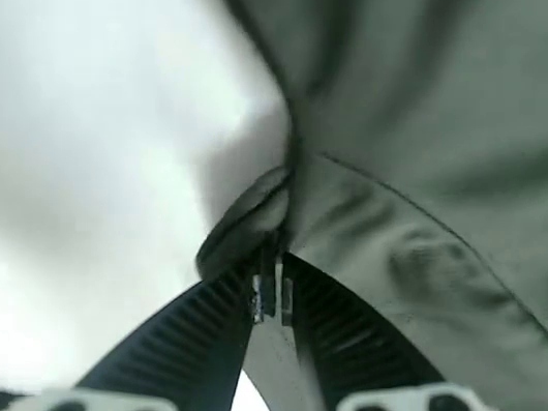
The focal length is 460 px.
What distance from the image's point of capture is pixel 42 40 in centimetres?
11.9

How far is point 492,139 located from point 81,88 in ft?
0.365

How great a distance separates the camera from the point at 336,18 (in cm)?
11.3

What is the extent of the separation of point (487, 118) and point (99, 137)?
10.6 centimetres

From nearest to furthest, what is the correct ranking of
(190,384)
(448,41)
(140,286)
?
(190,384) < (448,41) < (140,286)

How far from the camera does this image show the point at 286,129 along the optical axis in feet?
0.410

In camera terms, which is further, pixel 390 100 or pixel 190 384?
pixel 390 100

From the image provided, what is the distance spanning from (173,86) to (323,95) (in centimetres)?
3.9

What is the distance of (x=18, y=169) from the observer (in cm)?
13.7

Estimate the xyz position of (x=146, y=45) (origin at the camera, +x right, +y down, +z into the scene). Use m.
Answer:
(-0.032, -0.040, 0.118)

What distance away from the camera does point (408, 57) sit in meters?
0.117

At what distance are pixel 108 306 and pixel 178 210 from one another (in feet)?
0.149

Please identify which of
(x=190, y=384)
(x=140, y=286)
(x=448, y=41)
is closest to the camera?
(x=190, y=384)

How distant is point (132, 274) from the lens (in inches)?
5.92

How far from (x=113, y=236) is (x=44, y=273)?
2.8 centimetres

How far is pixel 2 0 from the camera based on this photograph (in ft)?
0.380

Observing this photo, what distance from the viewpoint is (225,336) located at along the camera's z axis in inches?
3.83

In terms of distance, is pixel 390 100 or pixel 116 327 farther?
pixel 116 327

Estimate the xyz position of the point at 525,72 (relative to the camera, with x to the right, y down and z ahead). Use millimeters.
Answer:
(65, -34, 117)

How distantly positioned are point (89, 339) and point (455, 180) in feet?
0.429

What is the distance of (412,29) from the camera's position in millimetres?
114

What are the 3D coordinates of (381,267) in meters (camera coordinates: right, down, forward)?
(0.034, 0.020, 0.148)
